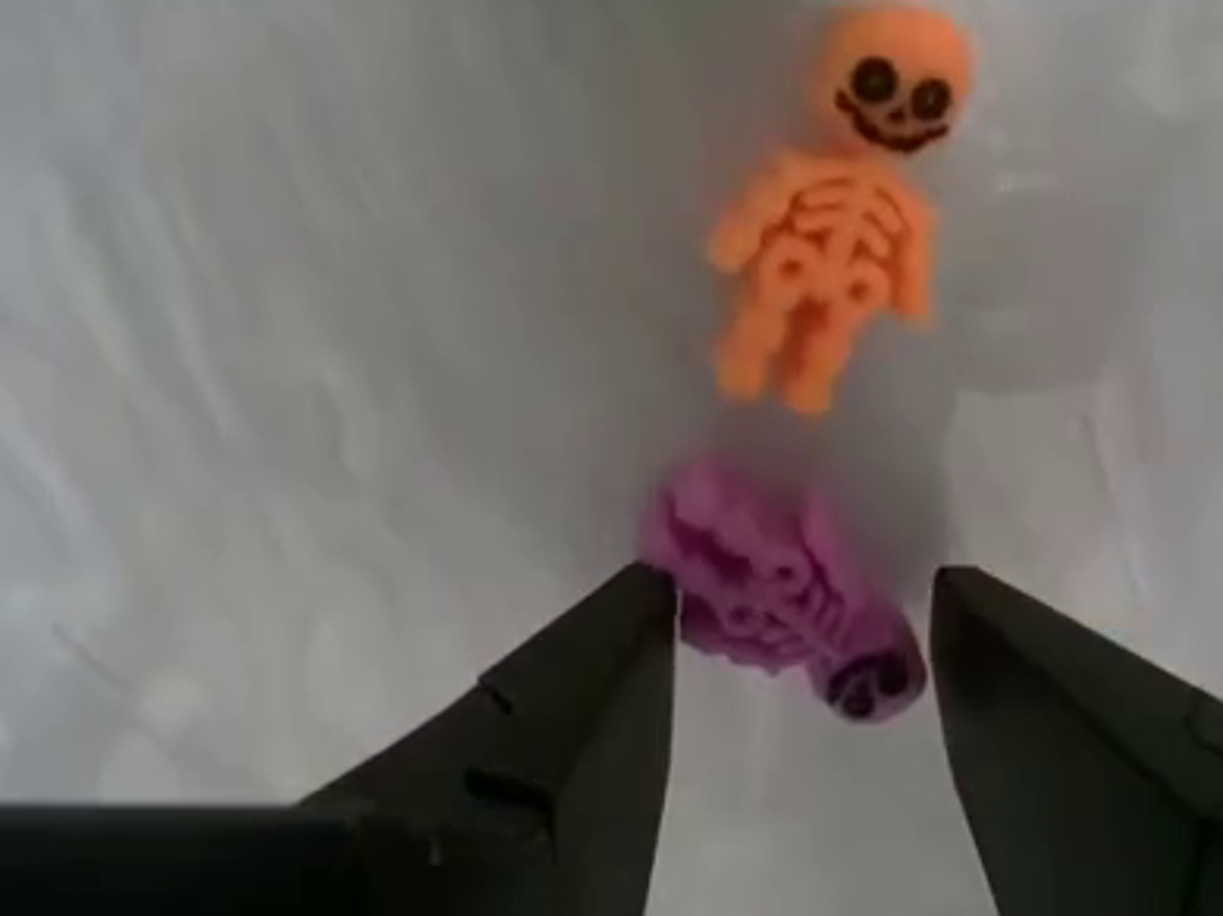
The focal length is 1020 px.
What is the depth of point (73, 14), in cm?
7.6
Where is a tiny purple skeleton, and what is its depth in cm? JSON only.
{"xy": [782, 591], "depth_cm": 9.8}
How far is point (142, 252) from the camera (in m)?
0.083
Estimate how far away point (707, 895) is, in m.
0.121
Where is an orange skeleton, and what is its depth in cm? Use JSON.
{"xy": [835, 202], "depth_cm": 8.3}
